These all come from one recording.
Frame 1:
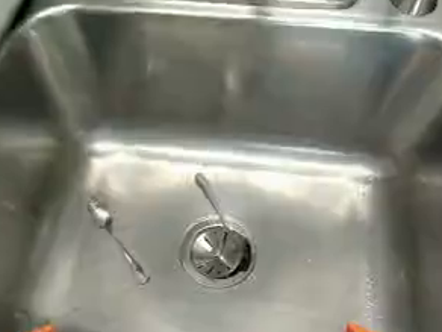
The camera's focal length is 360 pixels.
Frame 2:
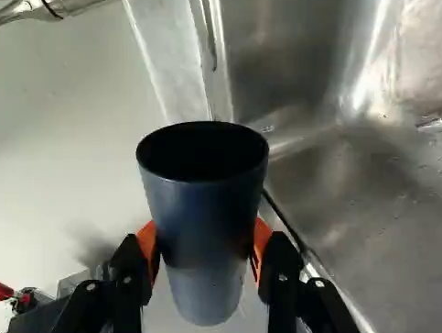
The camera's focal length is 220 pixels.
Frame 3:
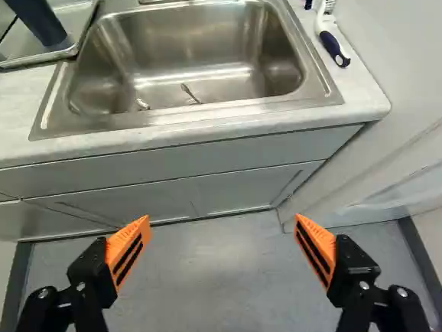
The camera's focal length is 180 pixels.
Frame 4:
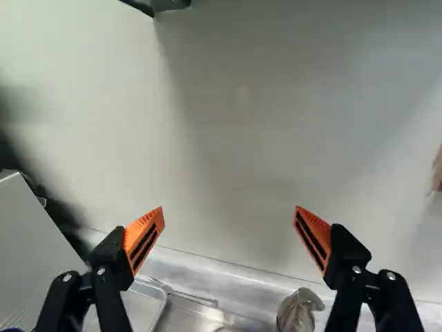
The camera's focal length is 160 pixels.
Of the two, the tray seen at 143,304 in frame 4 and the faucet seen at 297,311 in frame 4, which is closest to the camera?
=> faucet
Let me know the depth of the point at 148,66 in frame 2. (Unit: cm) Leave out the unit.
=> 39.7
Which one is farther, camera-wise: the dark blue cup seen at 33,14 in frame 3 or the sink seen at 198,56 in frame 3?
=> sink
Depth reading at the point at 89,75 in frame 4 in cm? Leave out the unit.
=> 23.2
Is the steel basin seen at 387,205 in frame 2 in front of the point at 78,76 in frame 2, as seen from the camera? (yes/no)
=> yes
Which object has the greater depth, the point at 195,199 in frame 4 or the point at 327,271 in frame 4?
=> point at 195,199 in frame 4
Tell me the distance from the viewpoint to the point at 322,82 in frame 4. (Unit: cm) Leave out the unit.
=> 17.0
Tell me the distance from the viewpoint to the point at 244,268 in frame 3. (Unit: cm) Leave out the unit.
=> 99.2
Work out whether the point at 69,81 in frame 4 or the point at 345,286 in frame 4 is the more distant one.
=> point at 69,81 in frame 4
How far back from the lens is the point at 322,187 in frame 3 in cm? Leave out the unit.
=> 62.5
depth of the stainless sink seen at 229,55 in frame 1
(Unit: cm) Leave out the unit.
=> 50.3
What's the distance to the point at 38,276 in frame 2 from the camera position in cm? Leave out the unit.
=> 61.9
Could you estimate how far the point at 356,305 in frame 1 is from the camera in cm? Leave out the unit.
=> 35.9
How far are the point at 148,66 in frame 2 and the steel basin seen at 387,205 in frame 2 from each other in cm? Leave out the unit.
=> 41.7
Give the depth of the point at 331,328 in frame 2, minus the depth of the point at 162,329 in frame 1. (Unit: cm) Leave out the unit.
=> -23.3
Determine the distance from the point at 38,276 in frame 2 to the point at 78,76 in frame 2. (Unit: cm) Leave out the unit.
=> 64.8
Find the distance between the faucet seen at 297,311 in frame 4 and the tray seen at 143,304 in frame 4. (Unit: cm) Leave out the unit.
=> 35.9
